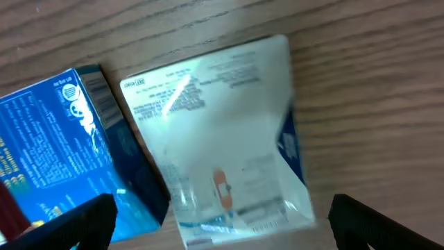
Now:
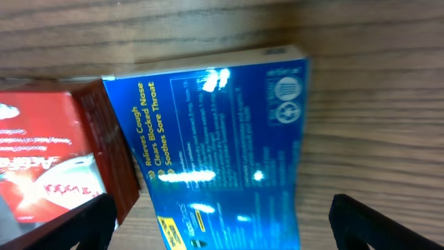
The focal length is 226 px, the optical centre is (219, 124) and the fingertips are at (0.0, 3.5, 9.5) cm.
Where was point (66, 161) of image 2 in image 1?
out of view
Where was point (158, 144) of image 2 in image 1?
[4, 155]
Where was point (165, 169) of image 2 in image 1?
[16, 175]
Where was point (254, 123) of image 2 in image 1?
[59, 122]
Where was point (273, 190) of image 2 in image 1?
[98, 172]
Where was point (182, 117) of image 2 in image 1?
[13, 130]
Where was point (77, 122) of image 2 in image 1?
out of view
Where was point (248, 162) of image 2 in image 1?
[69, 153]
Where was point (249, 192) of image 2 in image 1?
[82, 178]
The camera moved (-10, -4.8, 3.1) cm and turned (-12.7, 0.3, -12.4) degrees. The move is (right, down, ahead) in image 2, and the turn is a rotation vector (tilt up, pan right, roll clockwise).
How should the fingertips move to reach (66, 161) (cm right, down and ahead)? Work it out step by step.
In image 1: out of view, so can't triangulate
Depth by eye ≈ 11.5 cm
Right of the camera = (x - centre x) · depth / focal length = (66 - 219) · 11.5 / 226 = -7.8 cm
Down from the camera = (y - centre y) · depth / focal length = (161 - 124) · 11.5 / 226 = 1.9 cm
Offset = (right, down, depth) - fingertips = (-7.8, 1.9, 11.5) - (0.0, 3.5, 9.5) = (-7.8, -1.6, 2.0) cm
If I closed now, would that point be between the fingertips? no
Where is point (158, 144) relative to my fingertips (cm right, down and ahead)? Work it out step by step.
In image 1: (4, 155)
Lens distortion: small
Without the rotation = (4, 155) rotated by (12.7, -0.3, 12.4) degrees = (2, 57)
Parallax in x = 2 - 158 = -156 px
Pixels from centre = 2 - 219 = -217 px
Depth = (focal length · move right - pixels from centre · move ahead) / parallax = (226 · (-10) - (-217) · 3.1) / (-156) = (-2260 - (-672.7)) / (-156) = -1587.3 / (-156) = 10.2 cm
Right of the camera = (x - centre x) · depth / focal length = (158 - 219) · 10.2 / 226 = -2.8 cm
Down from the camera = (y - centre y) · depth / focal length = (144 - 124) · 10.2 / 226 = 0.9 cm
Offset = (right, down, depth) - fingertips = (-2.8, 0.9, 10.2) - (0.0, 3.5, 9.5) = (-2.8, -2.6, 0.7) cm
If I closed now, would that point be between the fingertips? no
